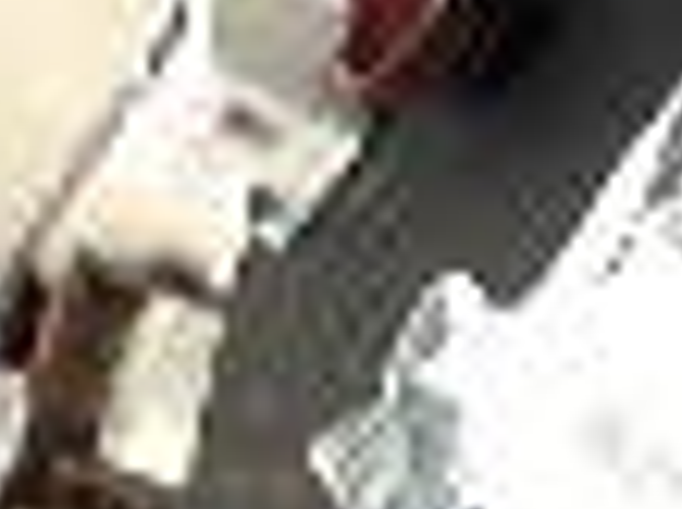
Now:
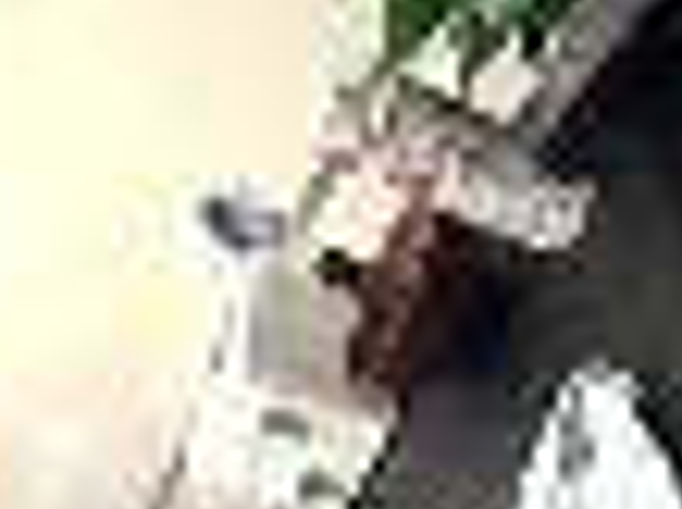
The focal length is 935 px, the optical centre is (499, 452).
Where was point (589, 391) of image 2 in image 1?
out of view
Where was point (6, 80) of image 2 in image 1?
out of view
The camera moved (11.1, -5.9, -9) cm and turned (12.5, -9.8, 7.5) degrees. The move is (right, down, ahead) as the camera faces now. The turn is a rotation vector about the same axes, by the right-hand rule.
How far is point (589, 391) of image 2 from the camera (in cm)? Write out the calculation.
In image 1: out of view, so can't triangulate
Depth by eye ≈ 55.0 cm
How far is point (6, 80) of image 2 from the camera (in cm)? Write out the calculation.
In image 1: out of view, so can't triangulate
Depth by eye ≈ 100.0 cm
